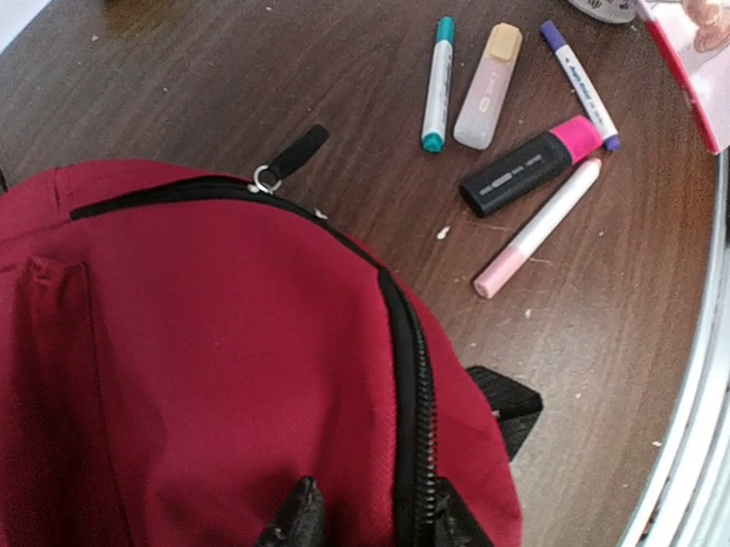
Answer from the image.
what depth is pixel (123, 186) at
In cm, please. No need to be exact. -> roughly 18cm
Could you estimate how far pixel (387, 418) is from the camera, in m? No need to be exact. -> roughly 0.09m
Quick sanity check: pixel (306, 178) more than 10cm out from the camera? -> yes
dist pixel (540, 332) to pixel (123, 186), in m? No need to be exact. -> roughly 0.23m
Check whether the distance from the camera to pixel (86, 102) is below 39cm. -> yes
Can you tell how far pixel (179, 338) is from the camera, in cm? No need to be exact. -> roughly 12cm
